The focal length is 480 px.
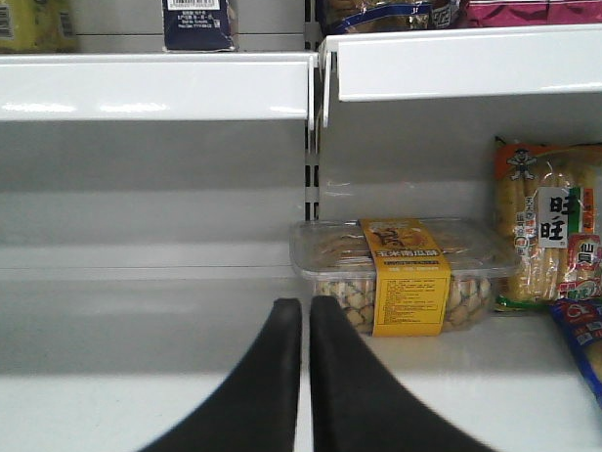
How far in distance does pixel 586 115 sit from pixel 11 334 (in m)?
0.706

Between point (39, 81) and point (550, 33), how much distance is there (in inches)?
9.64

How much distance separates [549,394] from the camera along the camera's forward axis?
1.434ft

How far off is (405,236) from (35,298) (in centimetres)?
46.6

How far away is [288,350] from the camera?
9.0cm

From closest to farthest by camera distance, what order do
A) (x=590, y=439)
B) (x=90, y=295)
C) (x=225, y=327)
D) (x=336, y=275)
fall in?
(x=590, y=439) < (x=336, y=275) < (x=225, y=327) < (x=90, y=295)

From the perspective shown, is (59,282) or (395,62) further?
(59,282)

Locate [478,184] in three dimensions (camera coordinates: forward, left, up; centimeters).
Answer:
(60.4, -22.1, 5.2)

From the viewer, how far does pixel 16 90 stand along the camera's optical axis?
23.9cm

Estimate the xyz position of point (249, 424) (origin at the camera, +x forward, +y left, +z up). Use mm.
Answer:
(68, 7, -27)

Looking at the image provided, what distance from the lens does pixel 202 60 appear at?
239mm

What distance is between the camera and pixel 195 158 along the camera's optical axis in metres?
0.604

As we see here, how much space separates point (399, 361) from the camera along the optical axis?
48.5 cm

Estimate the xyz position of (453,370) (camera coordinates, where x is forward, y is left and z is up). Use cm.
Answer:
(47.1, -14.6, -13.8)

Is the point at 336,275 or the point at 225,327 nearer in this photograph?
the point at 336,275

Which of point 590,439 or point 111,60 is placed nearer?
point 111,60

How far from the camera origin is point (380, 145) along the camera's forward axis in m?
0.592

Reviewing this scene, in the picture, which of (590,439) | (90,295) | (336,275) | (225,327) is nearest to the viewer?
(590,439)

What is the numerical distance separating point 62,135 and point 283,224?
29.4 centimetres

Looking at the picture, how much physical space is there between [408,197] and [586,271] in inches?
8.44

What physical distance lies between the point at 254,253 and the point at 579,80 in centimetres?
47.2

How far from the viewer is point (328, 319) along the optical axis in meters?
0.103

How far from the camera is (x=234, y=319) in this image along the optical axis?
568 mm
